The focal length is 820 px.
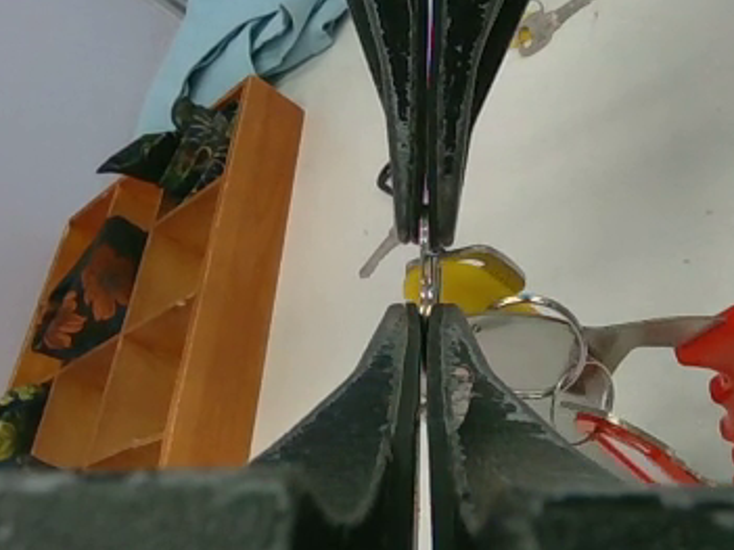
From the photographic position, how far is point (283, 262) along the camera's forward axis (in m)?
0.51

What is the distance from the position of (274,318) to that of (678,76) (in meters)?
0.27

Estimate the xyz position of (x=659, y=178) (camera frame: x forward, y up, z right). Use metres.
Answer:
(0.317, 0.038, 0.118)

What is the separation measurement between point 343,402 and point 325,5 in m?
0.54

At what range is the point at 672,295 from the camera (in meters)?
0.29

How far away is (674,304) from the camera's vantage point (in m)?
0.29

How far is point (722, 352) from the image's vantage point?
157 millimetres

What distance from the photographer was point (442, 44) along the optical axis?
0.15m

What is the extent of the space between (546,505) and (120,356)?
50.6cm

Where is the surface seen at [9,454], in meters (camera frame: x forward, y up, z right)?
(0.539, -0.112, -0.222)

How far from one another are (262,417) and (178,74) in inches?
14.22

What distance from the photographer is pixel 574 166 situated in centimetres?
35.7

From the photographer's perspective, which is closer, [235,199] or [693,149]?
[693,149]

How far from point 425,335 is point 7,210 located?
65.1cm

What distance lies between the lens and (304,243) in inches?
19.79

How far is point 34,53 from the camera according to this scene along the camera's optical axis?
0.76m

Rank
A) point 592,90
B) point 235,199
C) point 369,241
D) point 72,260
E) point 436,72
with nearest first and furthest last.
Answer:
point 436,72
point 592,90
point 369,241
point 235,199
point 72,260

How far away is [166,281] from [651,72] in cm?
34.1

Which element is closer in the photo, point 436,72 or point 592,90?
point 436,72

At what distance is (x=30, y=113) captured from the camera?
29.01 inches

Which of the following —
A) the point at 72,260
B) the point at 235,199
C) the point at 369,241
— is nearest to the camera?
the point at 369,241

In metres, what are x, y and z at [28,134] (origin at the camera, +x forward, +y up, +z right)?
(0.732, 0.123, -0.295)

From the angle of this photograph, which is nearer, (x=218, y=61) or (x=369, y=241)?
(x=369, y=241)
